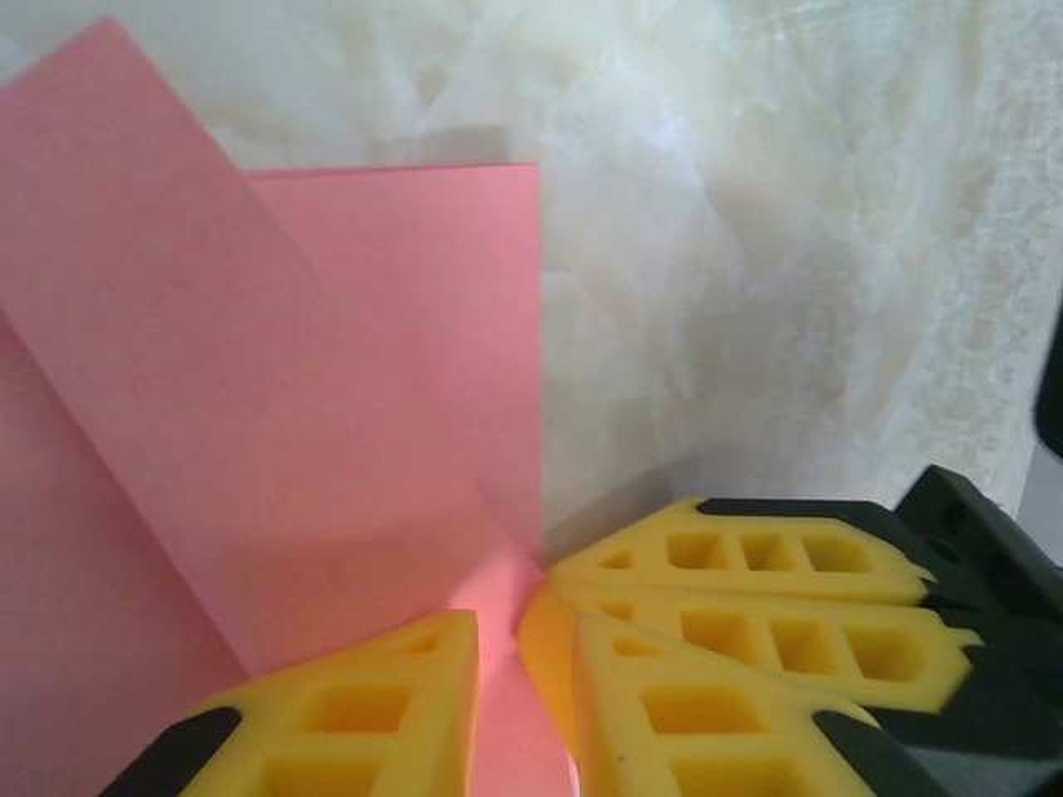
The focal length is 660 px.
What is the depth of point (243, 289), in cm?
7.0
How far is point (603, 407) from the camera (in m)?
0.12
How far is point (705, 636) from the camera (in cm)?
8.7
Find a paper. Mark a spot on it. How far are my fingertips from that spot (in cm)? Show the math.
Where the fingertips would meet: at (526, 642), depth ~ 9.4 cm
Paper: at (286, 457), depth ~ 7.3 cm
Ahead = object depth - fingertip depth = 7.3 - 9.4 = -2.1 cm
Right of the fingertips ~ -2.7 cm
Down from the fingertips ~ -2.8 cm
Straight-line distance = sqrt(ahead**2 + right**2 + down**2) = sqrt((-2.1)**2 + (-2.7)**2 + (-2.8)**2) = 4.4 cm
